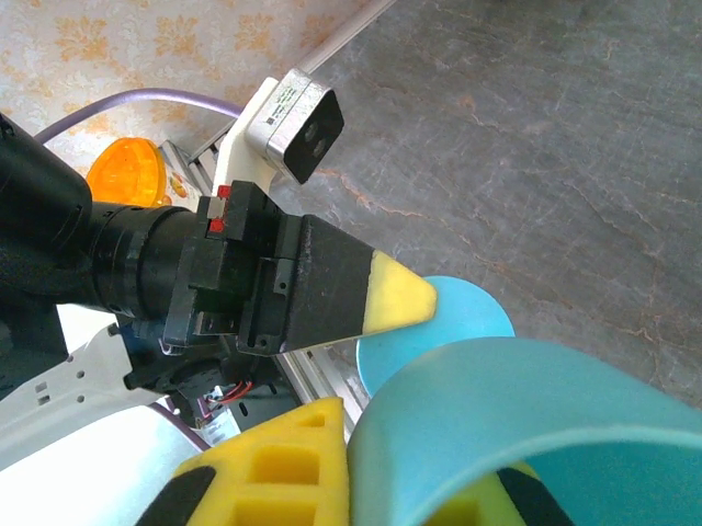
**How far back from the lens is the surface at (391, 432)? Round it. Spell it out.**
Seven centimetres.

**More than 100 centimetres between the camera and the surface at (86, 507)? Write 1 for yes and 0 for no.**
0

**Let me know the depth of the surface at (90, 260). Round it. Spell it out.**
Twenty centimetres.

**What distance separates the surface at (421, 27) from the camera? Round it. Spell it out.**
Forty-nine centimetres.

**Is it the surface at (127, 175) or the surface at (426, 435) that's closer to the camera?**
The surface at (426, 435).

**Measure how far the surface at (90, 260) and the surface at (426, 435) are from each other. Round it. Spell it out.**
Nineteen centimetres.

